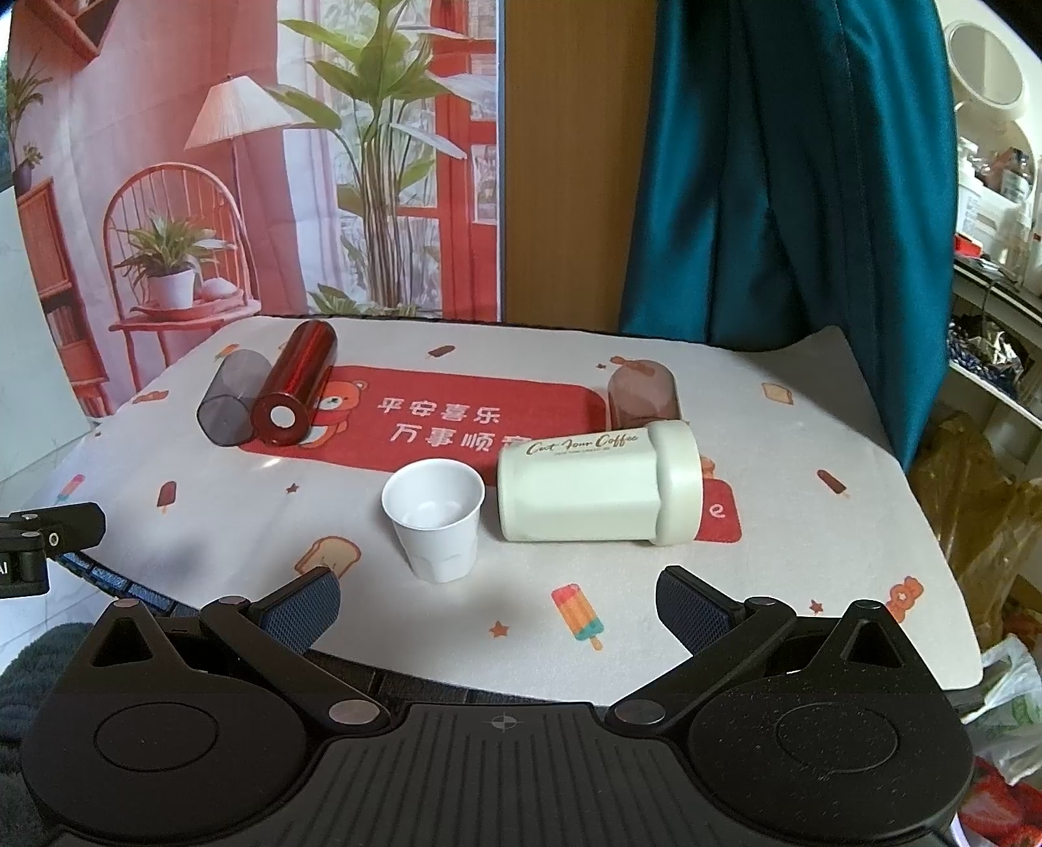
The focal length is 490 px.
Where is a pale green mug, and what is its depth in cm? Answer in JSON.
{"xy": [596, 486], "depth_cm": 30.9}
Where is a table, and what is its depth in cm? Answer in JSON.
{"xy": [847, 535], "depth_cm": 34.6}
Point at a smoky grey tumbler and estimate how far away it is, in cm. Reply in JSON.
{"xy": [230, 404], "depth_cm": 41.6}
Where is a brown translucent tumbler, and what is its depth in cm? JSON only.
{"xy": [642, 395], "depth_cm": 42.8}
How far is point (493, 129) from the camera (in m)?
0.677
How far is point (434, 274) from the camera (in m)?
0.839
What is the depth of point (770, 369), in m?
0.572
